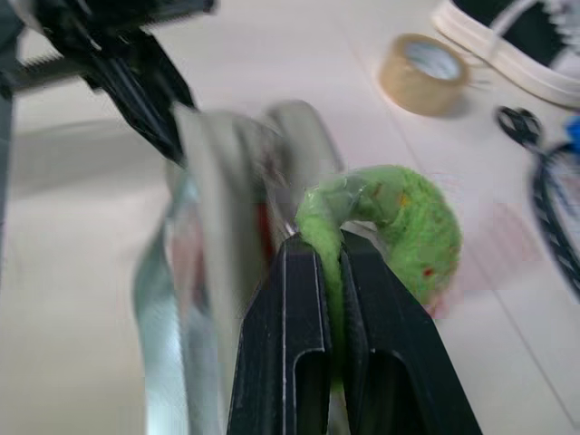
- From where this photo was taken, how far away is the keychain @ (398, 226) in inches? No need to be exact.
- about 4 inches
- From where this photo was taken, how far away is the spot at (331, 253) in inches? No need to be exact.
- about 3 inches
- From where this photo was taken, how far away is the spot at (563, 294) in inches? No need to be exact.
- about 13 inches
